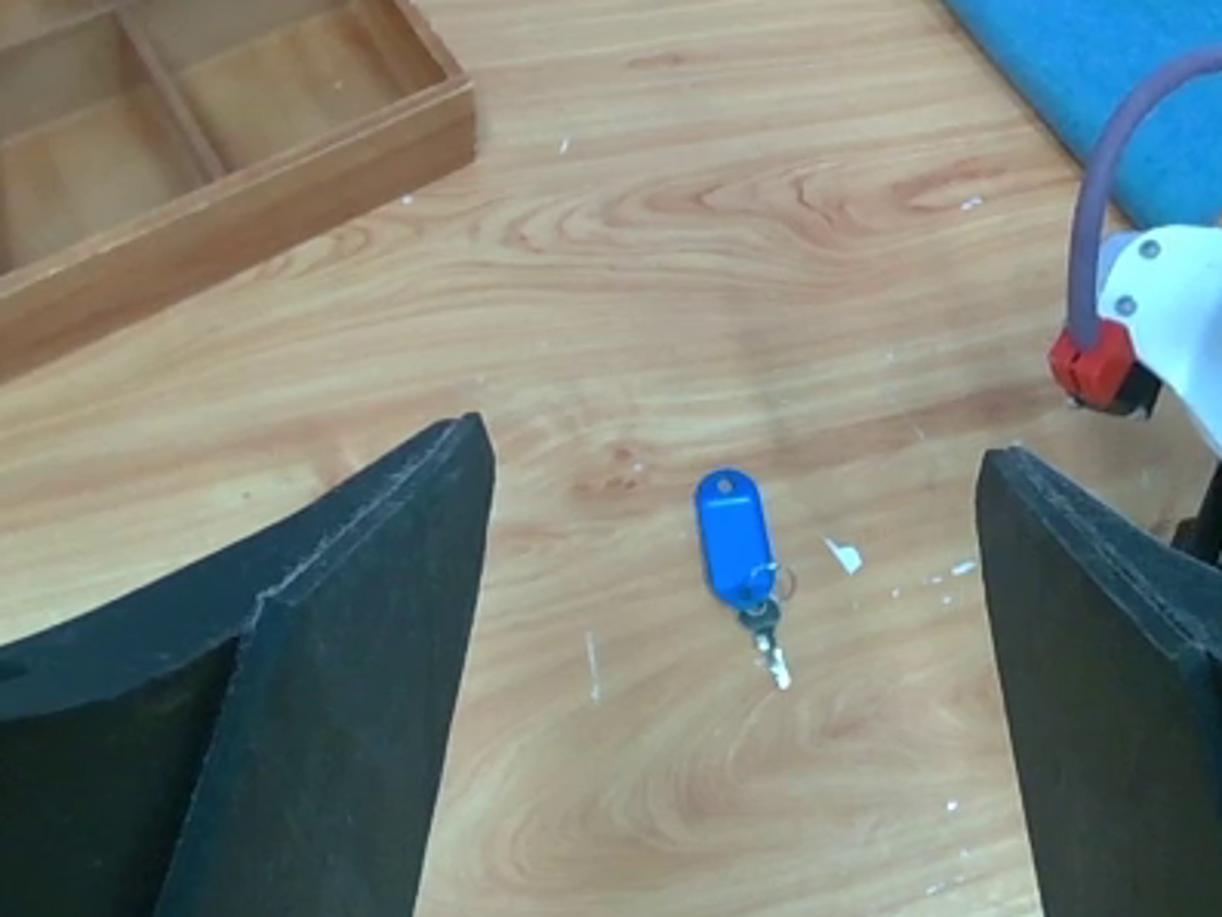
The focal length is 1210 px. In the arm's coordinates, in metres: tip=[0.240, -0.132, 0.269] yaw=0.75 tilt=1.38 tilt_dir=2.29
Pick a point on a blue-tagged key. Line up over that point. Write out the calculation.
Blue-tagged key: pixel (737, 552)
Where the gripper would land: (603, 773)
Gap right in the picture ≈ 0.039 m
Gap up in the picture ≈ 0.071 m
Picture right, in the arm's axes = (cos(yaw), sin(yaw)) = (cos(0.75), sin(0.75)) = (0.732, 0.682)
Picture up, in the arm's axes = (-sin(yaw), cos(yaw)) = (-0.682, 0.732)
Move = gap right × picture right + gap up × picture up = 0.039 × (0.732, 0.682) + 0.071 × (-0.682, 0.732) = (-0.020, 0.079) m
Target = tip + move = (0.240, -0.132) + (-0.020, 0.079) = (0.220, -0.053) m
Length of the move = √((-0.020)² + 0.079²) = 0.081 m
Lined up before the move (within 0.02 m)? 0.081 ≥ 0.02, so no
